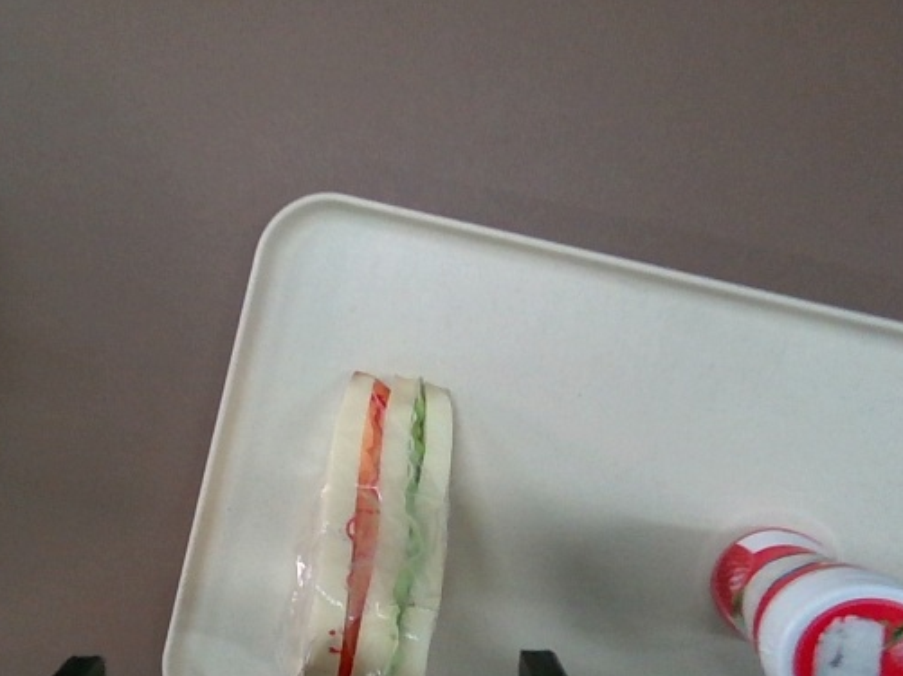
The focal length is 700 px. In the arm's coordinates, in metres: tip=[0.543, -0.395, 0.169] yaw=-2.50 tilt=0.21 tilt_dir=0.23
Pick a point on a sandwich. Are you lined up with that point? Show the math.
Sandwich: at (373, 557)
Going straight down, the gripper lands at: (371, 533)
Gap right in the picture ≈ 0.002 m
Gap up in the picture ≈ -0.008 m
Picture right, in the arm's axes = (cos(yaw), sin(yaw)) = (cos(-2.50), sin(-2.50)) = (-0.801, -0.598)
Picture up, in the arm's axes = (-sin(yaw), cos(yaw)) = (0.598, -0.801)
Move = gap right · picture right + gap up · picture up = 0.002 · (-0.801, -0.598) + (-0.008) · (0.598, -0.801) = (-0.006, 0.005) m
Goal = tip + move = (0.543, -0.395) + (-0.006, 0.005) = (0.537, -0.390) m
Length of the move = √((-0.006)² + 0.005²) = 0.008 m
Lined up (within 0.02 m)? 0.008 < 0.02, so yes
